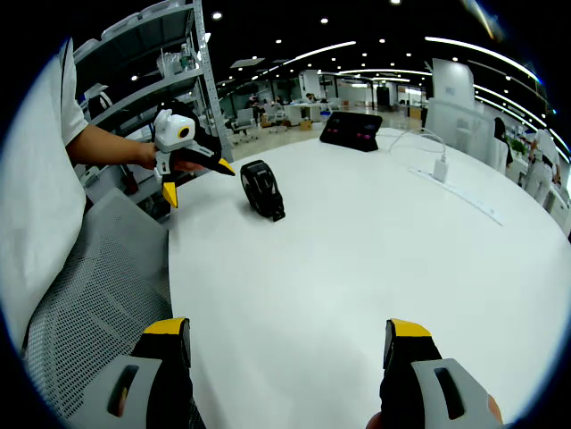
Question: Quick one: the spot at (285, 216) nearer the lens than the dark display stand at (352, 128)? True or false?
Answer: True.

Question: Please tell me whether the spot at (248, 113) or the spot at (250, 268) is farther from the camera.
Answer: The farther one is the spot at (248, 113).

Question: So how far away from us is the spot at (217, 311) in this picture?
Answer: 19.1 cm.

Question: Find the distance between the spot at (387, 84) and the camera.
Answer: Close to 394.2 cm.

